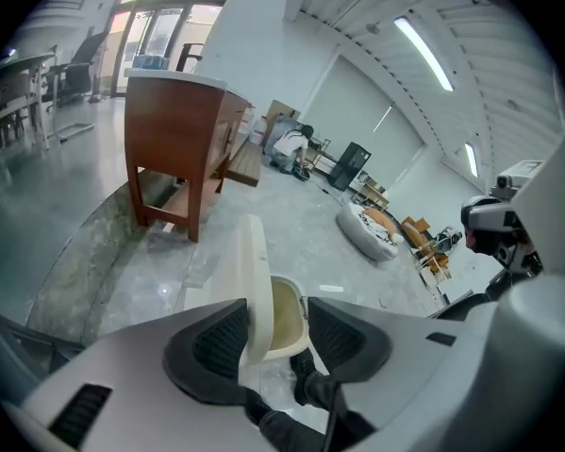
Is the camera more than 3 m away from the surface at (x=340, y=276)?
=> no
Is the camera more than 6 m away from the surface at (x=323, y=175)?
=> no
Is the camera more than 1 m away from the surface at (x=207, y=161)?
=> no
Is the camera more than 1 m away from the surface at (x=270, y=99)?
=> yes
Is the camera more than 1.3 m away from the surface at (x=325, y=152)?
=> yes
Is the camera more than 2.2 m away from the surface at (x=276, y=197)?
=> no
